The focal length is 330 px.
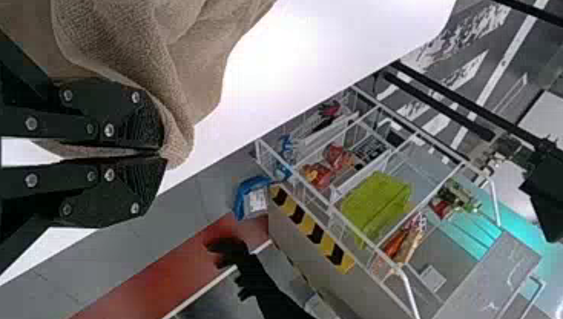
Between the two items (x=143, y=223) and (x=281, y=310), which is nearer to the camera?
(x=143, y=223)

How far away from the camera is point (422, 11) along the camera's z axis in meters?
0.68

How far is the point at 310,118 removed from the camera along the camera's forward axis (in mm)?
2000

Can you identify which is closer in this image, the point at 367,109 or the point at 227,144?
the point at 227,144

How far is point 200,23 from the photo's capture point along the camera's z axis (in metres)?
0.33

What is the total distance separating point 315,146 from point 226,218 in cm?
80.4

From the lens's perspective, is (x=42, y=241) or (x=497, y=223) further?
(x=497, y=223)

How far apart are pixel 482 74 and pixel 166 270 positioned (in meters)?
4.75

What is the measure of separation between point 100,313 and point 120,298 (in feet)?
0.45

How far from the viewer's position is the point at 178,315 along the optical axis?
2.85 metres

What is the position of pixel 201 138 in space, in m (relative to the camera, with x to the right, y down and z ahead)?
(-0.117, -0.031, 0.486)

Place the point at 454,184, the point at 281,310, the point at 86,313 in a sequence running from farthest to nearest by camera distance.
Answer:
the point at 281,310 > the point at 86,313 > the point at 454,184

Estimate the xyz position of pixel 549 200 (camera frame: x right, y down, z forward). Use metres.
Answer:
(1.378, 0.208, 1.709)

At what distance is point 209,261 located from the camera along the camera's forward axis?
8.564 ft

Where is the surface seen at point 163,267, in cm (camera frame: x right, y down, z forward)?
(-78.1, 71.3, 220.8)

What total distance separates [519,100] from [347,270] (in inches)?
353.23

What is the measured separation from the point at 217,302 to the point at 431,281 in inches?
81.24

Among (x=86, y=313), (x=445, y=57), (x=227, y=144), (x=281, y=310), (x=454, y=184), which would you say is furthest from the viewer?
(x=445, y=57)

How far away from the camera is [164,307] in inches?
101.86

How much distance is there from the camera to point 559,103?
9616 millimetres

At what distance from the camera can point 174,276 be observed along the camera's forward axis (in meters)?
2.38

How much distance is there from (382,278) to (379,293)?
448 mm

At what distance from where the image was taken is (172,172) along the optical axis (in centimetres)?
48.5
